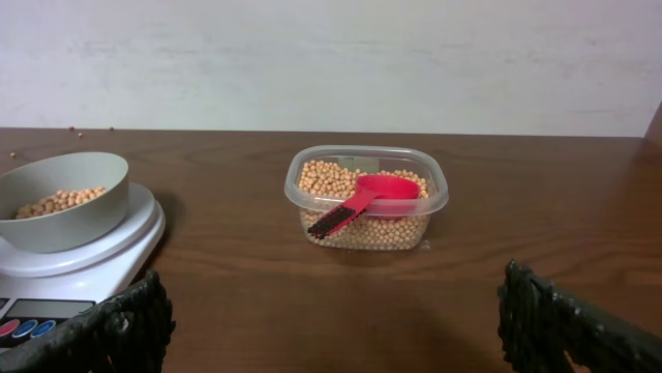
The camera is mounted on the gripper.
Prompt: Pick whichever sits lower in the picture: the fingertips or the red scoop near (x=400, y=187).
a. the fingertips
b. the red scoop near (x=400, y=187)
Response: a

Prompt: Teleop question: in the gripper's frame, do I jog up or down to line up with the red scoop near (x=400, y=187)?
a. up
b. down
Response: b

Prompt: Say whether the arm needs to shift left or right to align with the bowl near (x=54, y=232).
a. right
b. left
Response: b

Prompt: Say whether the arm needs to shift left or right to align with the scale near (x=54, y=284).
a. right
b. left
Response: b

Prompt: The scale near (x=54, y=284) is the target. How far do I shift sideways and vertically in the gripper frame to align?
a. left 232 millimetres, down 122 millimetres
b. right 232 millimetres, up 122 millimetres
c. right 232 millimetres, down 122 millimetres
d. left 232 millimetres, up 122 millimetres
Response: a

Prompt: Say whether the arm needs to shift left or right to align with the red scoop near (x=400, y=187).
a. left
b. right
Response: b

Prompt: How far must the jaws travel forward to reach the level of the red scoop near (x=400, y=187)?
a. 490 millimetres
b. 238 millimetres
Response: b

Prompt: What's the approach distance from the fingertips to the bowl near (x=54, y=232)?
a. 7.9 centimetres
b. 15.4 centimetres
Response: b

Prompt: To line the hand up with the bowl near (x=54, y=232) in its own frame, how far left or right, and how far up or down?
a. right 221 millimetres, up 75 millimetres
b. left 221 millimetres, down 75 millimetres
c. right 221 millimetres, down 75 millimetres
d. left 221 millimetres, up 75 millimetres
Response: b

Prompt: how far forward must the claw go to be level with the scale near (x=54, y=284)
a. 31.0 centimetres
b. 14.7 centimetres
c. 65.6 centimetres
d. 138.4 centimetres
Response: b

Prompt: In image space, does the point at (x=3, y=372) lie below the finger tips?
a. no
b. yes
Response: b

